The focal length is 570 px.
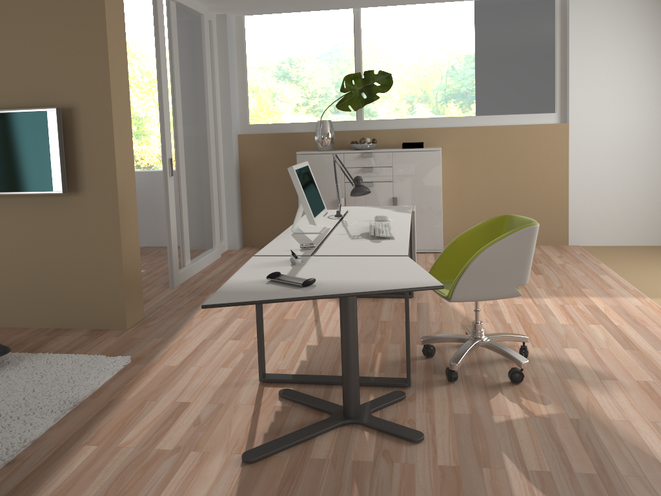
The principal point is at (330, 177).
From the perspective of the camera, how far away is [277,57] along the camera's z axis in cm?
648

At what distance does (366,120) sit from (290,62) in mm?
1090

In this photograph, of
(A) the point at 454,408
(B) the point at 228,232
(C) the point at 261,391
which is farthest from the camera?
(B) the point at 228,232

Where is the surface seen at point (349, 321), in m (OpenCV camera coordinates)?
(0.09, 0.65, 2.56)

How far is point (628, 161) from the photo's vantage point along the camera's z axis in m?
5.91

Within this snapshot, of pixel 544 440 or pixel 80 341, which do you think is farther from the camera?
pixel 80 341

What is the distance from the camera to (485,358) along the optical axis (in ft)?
10.7

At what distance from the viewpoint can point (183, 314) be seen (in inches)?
167

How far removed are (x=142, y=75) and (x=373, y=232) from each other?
11.2 meters

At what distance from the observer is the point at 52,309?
4006 mm

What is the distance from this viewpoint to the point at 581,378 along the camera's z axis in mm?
2952

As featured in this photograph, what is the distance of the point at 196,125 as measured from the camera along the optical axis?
18.3ft

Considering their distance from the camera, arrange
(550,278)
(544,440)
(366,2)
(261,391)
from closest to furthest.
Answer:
(544,440), (261,391), (550,278), (366,2)

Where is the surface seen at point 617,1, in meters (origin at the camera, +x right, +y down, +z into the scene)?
(2.92, -1.79, 5.79)

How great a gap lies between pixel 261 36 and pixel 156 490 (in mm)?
5164

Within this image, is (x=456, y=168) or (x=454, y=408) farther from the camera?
(x=456, y=168)

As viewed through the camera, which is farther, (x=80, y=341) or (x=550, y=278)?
(x=550, y=278)

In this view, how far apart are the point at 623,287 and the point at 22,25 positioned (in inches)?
191

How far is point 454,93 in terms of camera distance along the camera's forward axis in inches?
245

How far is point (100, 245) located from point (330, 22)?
3657 millimetres

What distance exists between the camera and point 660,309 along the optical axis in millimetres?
3964

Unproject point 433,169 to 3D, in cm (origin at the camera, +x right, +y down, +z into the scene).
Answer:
(106, -8, 585)

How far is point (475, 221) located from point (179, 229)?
3137mm
